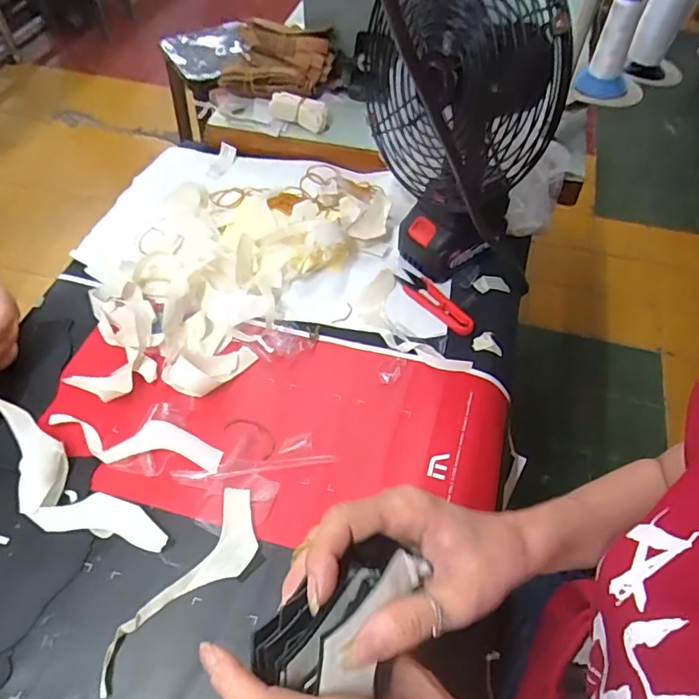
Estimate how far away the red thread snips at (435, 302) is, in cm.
59.9
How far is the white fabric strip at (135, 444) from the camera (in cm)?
48.5
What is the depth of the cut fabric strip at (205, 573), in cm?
41.8
